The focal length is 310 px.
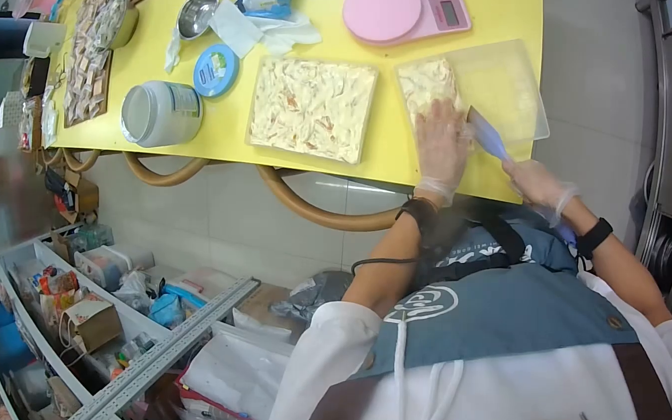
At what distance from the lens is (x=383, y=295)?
0.360m

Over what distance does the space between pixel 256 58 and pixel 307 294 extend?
40.00 inches

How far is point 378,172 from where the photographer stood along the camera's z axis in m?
0.546

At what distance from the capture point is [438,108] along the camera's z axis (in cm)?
46.0

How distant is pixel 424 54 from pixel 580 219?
0.378 m

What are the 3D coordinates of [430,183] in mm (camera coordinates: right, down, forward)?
(141, -41, 441)

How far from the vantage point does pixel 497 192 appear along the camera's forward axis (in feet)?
1.607

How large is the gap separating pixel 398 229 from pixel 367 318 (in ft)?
0.476

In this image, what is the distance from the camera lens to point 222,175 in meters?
1.667

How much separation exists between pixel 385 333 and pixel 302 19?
56.8 cm

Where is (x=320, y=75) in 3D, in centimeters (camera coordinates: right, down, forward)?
(-3.3, -24.1, 51.4)

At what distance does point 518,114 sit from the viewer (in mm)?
447

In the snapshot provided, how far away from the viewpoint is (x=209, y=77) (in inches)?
23.36

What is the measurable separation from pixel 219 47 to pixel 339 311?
599mm

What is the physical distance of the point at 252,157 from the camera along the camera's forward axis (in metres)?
0.612

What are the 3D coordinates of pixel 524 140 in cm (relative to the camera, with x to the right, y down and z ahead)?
(33.1, -12.7, 46.0)

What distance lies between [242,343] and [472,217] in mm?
1041

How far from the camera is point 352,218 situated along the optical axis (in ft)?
2.083
